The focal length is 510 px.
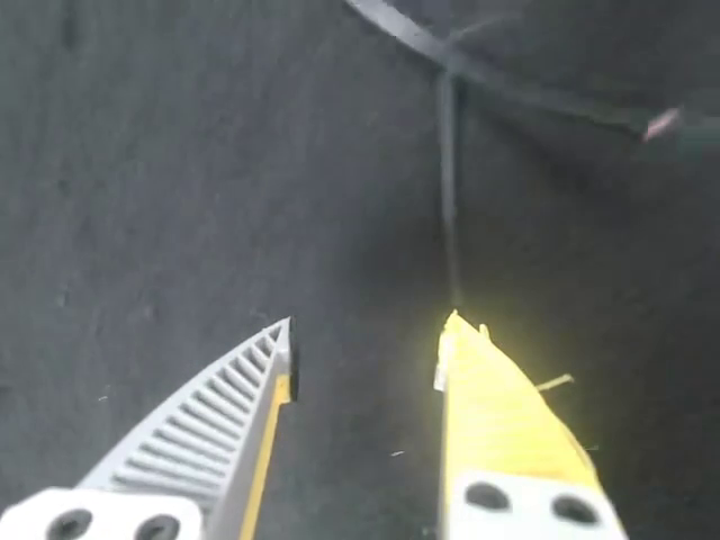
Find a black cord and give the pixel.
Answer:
[449,179]

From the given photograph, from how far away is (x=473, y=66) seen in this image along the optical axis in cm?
15.3

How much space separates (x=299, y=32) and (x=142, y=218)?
7.4 centimetres

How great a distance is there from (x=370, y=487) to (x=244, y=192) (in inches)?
4.07

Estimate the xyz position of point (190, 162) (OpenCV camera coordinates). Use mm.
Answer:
(-48, -30, 158)

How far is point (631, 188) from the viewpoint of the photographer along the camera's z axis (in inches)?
6.14

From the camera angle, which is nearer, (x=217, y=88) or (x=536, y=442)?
(x=536, y=442)

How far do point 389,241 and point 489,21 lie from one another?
0.232ft

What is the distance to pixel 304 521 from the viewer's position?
0.556 feet

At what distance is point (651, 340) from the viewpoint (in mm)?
161

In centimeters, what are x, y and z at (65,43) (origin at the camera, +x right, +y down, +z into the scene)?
(-8.5, -6.6, 15.5)

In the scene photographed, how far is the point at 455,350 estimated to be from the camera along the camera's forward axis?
10.9 cm

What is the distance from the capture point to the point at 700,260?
158mm

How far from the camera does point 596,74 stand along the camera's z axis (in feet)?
0.500

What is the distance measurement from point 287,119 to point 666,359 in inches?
5.52

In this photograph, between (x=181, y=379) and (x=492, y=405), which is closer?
(x=492, y=405)

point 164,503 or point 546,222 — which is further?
point 546,222

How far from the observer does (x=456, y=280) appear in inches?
6.30
